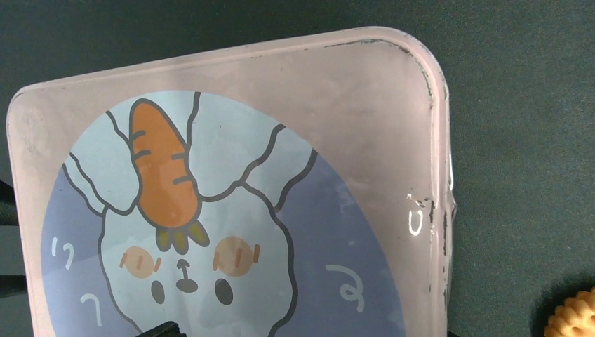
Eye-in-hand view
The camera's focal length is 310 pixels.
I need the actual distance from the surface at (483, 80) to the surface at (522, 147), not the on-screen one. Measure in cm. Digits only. 2.9
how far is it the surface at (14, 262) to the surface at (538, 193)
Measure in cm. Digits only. 42.5
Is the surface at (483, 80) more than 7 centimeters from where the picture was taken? Yes
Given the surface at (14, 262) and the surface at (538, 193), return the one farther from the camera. surface at (14, 262)
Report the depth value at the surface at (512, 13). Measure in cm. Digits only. 11.1
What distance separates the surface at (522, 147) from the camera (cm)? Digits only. 11.4
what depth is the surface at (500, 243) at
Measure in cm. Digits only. 12.1
